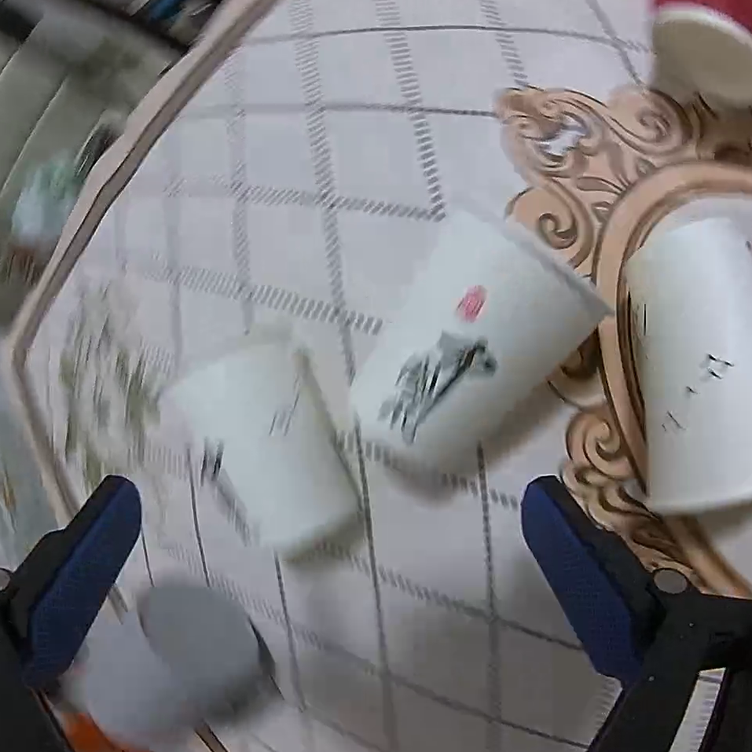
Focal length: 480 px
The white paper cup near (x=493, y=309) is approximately 5.8 cm in width.
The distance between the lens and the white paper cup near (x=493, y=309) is 15.7 cm.
